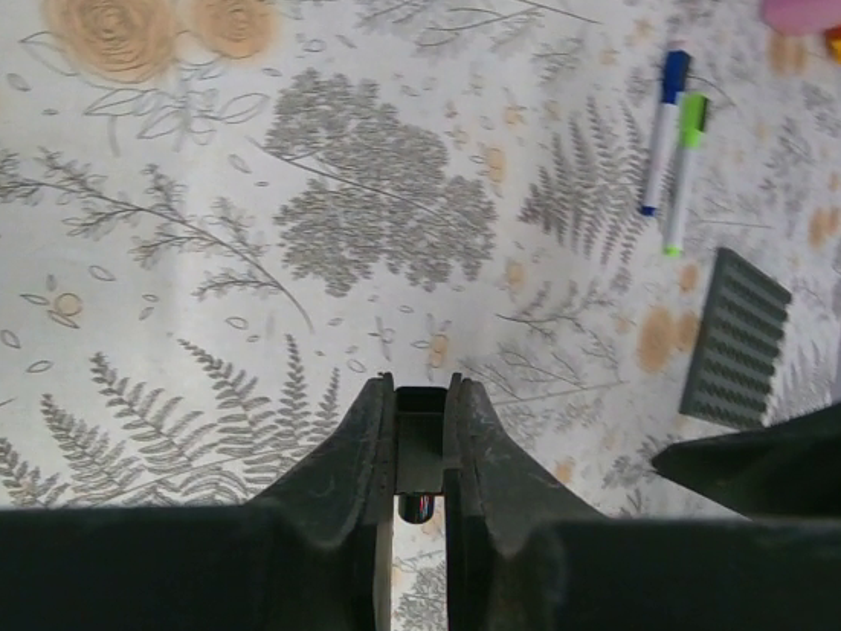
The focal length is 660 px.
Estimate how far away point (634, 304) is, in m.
0.425
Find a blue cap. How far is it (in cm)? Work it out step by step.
Position in the image: (679, 60)
Edge pixels: (672, 102), (679, 51)
Size in the image = √((679 - 672)² + (102 - 51)²) = 51 px
True size ≈ 3.1 cm
Distance = focal length × true size / size in the image = 660 × 3.1 / 51 = 40.1 cm
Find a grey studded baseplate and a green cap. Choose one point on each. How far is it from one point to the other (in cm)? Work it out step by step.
Grey studded baseplate: at (742, 320), depth ≈ 51.6 cm
Green cap: at (698, 103), depth ≈ 42.7 cm
Difference across the image ≈ 15.9 cm
Depth difference = 51.6 - 42.7 = 8.9 cm
Distance = √(difference across the image² + depth difference²) = √(15.9² + 8.9²) = 18.2 cm
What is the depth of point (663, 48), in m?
0.410
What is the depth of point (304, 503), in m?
0.078
